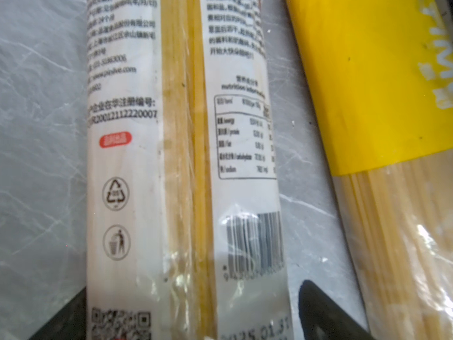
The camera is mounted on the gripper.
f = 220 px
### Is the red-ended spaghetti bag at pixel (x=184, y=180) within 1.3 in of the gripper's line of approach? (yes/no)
no

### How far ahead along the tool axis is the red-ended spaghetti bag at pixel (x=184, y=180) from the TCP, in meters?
0.007 m

